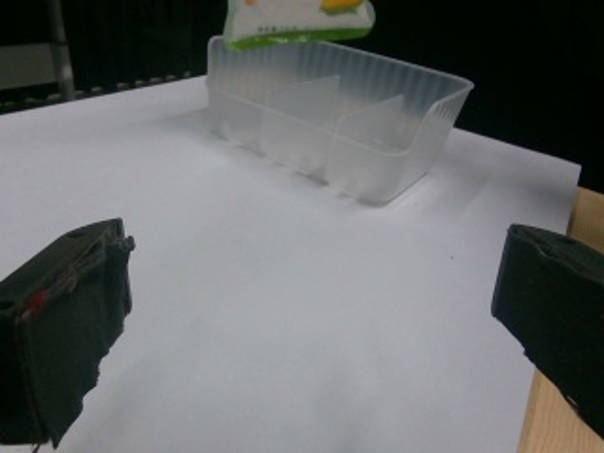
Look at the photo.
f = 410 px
How far apart, point to point, are the surface at (251, 125) and the surface at (185, 421)? A rough figure will do. Say it as you would aloud.
=> eleven inches
how far is the surface at (518, 274) from the surface at (453, 301) in real life
A rough figure will do. Say it as you would aloud.
=> eight inches
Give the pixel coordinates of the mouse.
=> mouse not visible
please estimate depth for the tray at (346, 117)
A rough figure will do. Say it as you would aloud.
=> fourteen inches
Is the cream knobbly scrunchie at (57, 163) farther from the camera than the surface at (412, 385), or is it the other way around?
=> not in this picture
